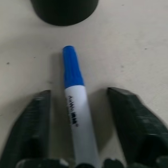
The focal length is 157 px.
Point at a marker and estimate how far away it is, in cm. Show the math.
Location: (73, 100)
Edges: (68, 110), (89, 107)
Size in pixels = sqrt((89 - 68)^2 + (110 - 107)^2) = 21 px
Actual size: about 1.3 cm
Depth = focal length * actual size / size in pixels = 157 * 1.3 / 21 = 9.7 cm
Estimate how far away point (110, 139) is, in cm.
9.9
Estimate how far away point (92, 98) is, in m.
0.110
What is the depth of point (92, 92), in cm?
11.1
